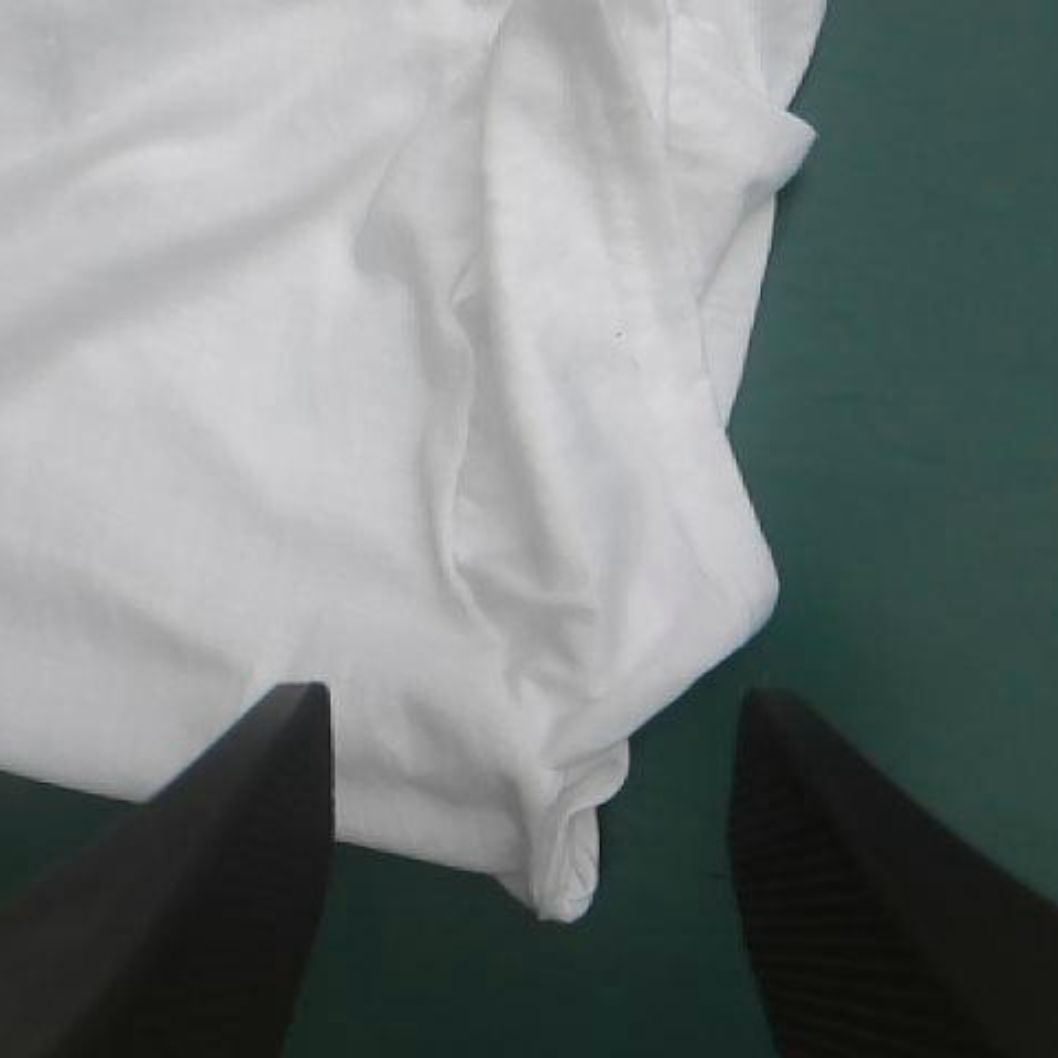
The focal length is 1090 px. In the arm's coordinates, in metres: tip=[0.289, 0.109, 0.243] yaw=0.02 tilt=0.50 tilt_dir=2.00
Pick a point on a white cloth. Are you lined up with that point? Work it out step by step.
White cloth: pixel (294, 340)
Where the gripper would land: (643, 670)
Gap right in the picture ~ -0.099 m
Gap up in the picture ~ 0.084 m
Picture right, in the arm's axes = (cos(yaw), sin(yaw)) = (cos(0.02), sin(0.02)) = (1.000, 0.020)
Picture up, in the arm's axes = (-sin(yaw), cos(yaw)) = (-0.020, 1.000)
Move = gap right * picture right + gap up * picture up = -0.099 * (1.000, 0.020) + 0.084 * (-0.020, 1.000) = (-0.101, 0.082) m
Target = tip + move = (0.289, 0.109) + (-0.101, 0.082) = (0.188, 0.191) m
Distance to move = sqrt((-0.101)**2 + 0.082**2) = 0.130 m
Lined up (within 0.02 m)? 0.130 >= 0.02, so no
